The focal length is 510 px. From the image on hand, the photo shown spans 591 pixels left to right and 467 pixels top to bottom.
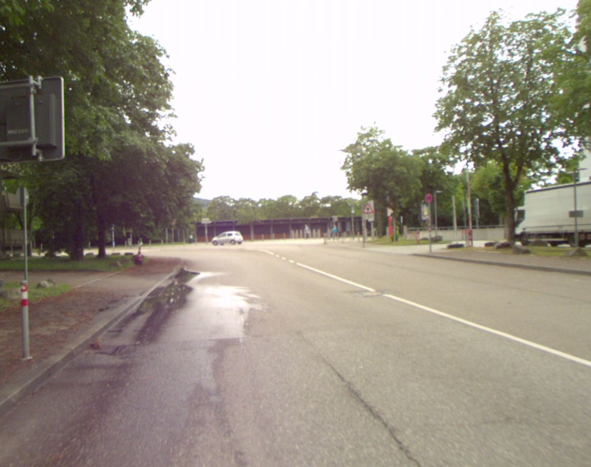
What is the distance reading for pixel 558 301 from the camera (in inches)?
425

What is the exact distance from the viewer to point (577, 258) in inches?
754

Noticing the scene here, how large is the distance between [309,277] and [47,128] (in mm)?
11862

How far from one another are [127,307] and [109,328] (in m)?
2.64

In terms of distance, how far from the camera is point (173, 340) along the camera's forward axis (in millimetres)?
8318

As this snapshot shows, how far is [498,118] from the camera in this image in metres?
24.4

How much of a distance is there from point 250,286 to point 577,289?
8.32m

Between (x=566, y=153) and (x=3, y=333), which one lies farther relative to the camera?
(x=566, y=153)

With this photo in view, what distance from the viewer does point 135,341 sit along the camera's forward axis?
822cm

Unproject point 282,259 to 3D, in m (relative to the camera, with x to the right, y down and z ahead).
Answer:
(-0.99, 1.43, 28.05)

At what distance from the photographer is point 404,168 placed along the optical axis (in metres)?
39.5

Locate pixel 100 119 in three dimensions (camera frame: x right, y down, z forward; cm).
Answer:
(-584, -338, 1432)

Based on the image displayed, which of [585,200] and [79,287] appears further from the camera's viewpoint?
[585,200]

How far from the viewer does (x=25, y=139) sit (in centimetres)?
715

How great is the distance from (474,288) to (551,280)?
247 centimetres

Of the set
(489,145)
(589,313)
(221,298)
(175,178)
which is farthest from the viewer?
(489,145)

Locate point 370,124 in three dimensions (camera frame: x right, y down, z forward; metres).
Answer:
(6.47, -10.17, 49.20)

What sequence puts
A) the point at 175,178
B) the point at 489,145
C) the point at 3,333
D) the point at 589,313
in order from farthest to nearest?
1. the point at 489,145
2. the point at 175,178
3. the point at 589,313
4. the point at 3,333

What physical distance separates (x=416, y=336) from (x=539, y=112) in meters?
21.8

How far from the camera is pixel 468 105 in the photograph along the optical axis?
26.7 metres

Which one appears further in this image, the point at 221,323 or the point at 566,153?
the point at 566,153

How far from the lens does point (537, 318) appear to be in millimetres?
9253

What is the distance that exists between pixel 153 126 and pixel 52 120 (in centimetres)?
1875
